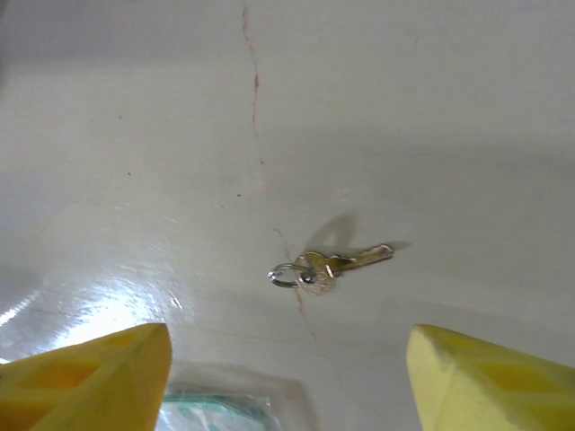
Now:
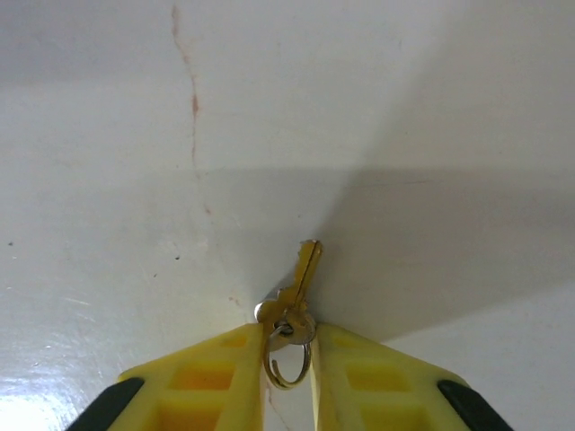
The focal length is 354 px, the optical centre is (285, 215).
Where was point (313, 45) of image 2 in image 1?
[346, 40]
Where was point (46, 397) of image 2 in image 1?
[148, 283]
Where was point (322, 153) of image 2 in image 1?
[349, 125]
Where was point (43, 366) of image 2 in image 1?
[146, 262]
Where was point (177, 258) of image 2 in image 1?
[238, 195]
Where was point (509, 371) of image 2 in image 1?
[495, 317]
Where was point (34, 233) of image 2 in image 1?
[144, 168]
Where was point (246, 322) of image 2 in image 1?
[285, 249]
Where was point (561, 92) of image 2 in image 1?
[556, 87]
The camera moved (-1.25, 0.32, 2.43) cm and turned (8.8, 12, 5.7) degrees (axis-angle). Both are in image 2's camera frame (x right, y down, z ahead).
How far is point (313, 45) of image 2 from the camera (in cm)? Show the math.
Same point in image 1: (346, 40)
Lens distortion: small
Corrected for the turn = (346, 40) rotated by (-8.8, -12, -5.7) degrees = (256, 103)
Parallax in y = 103 - 45 = 58 px
Pixels from centre = 103 - 215 = -112 px
Depth = (focal length * move down - pixels from centre * move ahead) / parallax = (354 * 0.32 - (-112) * 2.43) / 58 = (113.28 - (-272.16)) / 58 = 385.44 / 58 = 6.6 cm
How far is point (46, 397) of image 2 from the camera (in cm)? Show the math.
Same point in image 1: (148, 283)
Lens distortion: small
Corrected for the turn = (148, 283) rotated by (-8.8, -12, -5.7) degrees = (56, 373)
Parallax in y = 373 - 397 = -24 px
Pixels from centre = 373 - 215 = 158 px
Depth = (focal length * move down - pixels from centre * move ahead) / parallax = (354 * 0.32 - 158 * 2.43) / (-24) = (113.28 - 383.94) / (-24) = -270.66 / (-24) = 11.3 cm
